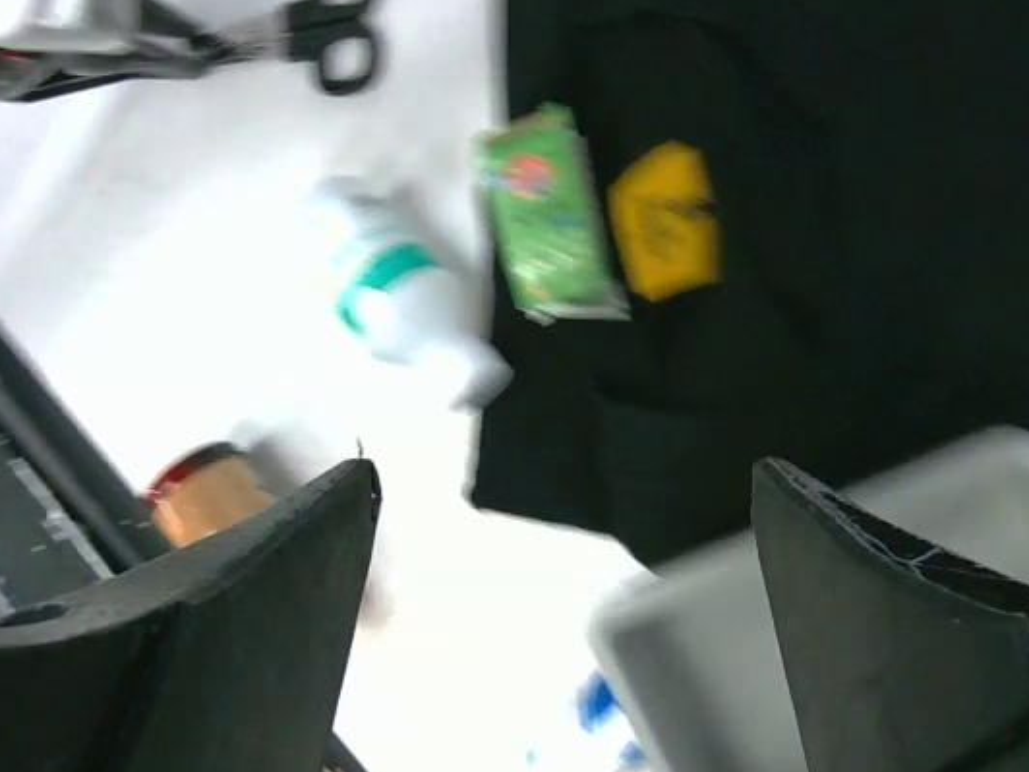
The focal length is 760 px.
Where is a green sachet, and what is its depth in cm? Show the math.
Position in the image: (530, 163)
Edge pixels: (519, 120), (572, 316)
Size in the image = √((572 − 519)² + (316 − 120)²) = 203 px
Real size ≈ 7.1 cm
Depth = focal length × real size / size in the image = 760 × 7.1 / 203 = 26.6 cm
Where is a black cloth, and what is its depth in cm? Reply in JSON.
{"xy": [927, 109], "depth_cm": 23.3}
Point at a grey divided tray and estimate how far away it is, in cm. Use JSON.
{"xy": [685, 651], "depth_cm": 25.2}
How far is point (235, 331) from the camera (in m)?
0.349
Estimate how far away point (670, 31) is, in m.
0.251
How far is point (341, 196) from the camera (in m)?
0.286
